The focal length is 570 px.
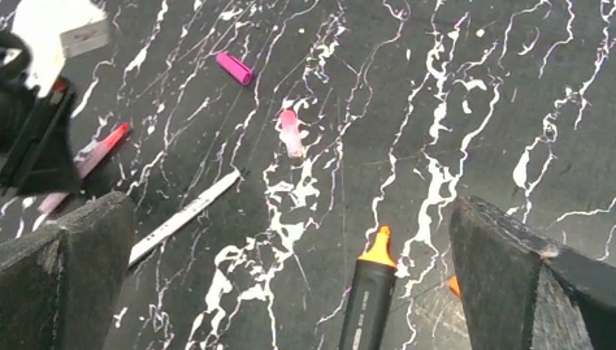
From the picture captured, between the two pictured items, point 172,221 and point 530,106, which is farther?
point 172,221

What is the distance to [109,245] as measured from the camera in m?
0.14

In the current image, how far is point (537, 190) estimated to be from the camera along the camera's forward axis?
0.38 metres

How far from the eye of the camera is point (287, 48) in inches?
19.57

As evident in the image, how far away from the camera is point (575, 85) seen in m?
0.40

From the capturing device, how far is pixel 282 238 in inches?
16.97

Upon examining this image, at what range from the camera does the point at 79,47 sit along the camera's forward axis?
0.41 metres

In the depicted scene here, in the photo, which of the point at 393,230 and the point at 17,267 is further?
the point at 393,230

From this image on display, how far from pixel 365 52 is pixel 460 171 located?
0.13 meters

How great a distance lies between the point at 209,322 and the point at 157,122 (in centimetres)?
18.9

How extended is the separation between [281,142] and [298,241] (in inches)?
3.38

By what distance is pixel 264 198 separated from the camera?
17.69 inches

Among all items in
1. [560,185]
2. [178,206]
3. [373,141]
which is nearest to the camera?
[560,185]

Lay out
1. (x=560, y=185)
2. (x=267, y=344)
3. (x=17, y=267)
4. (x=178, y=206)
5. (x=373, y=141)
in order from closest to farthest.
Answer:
(x=17, y=267), (x=560, y=185), (x=267, y=344), (x=373, y=141), (x=178, y=206)

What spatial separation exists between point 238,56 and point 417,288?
263 millimetres

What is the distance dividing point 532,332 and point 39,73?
1.291ft

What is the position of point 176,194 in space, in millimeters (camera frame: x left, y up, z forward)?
(110, -16, 478)

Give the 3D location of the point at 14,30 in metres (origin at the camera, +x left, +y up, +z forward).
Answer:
(0.210, 0.104, 0.400)

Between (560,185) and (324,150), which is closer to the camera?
(560,185)

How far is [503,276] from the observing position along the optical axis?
0.11 metres

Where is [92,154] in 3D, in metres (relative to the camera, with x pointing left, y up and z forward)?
(0.197, 0.020, 0.520)

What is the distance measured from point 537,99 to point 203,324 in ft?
0.97

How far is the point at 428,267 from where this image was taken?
0.39m
